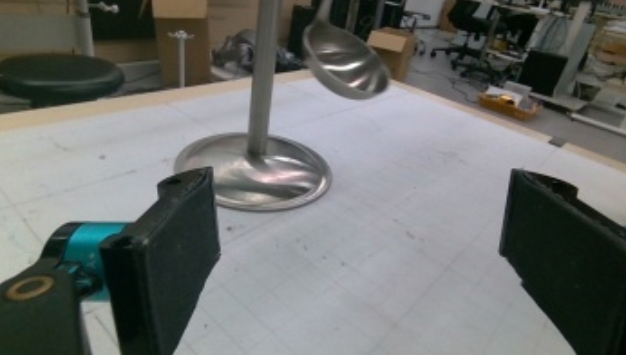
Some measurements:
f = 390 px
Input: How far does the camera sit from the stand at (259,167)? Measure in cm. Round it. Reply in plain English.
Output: Along the camera's viewing axis, the stand at (259,167) is 37 cm out.
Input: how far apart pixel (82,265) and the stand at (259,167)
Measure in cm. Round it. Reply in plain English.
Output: The distance of pixel (82,265) from the stand at (259,167) is about 30 cm.
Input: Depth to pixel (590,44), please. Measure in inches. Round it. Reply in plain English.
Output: Along the camera's viewing axis, pixel (590,44) is 125 in out.
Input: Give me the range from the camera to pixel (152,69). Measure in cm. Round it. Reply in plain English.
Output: The camera is separated from pixel (152,69) by 243 cm.
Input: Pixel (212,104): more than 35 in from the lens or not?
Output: no
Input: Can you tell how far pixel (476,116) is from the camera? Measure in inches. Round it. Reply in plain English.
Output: From the viewpoint of this photo, pixel (476,116) is 25 in away.
